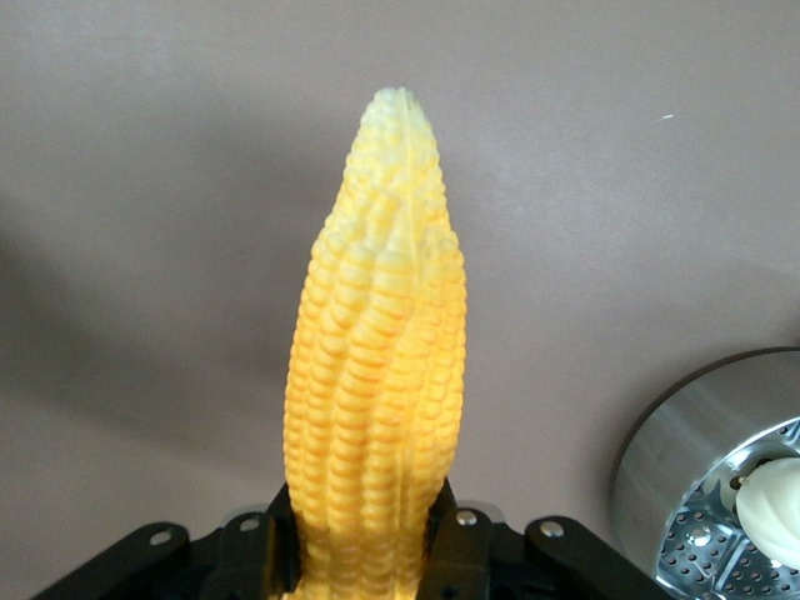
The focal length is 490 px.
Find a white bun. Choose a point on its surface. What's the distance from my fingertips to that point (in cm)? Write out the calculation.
Where the fingertips would meet: pixel (371, 478), depth ≈ 16.4 cm
White bun: pixel (768, 495), depth ≈ 33.8 cm
Forward = object depth - fingertip depth = 33.8 - 16.4 = 17.4 cm
Right of the fingertips ≈ 26.8 cm
Down from the fingertips ≈ 7.7 cm
Total distance = √(forward² + right² + down²) = √(17.4² + 26.8² + 7.7²) = 32.9 cm
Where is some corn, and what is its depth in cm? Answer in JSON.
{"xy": [381, 364], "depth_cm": 10.2}
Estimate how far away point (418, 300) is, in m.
0.100
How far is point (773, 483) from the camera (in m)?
0.337
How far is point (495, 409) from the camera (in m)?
0.362
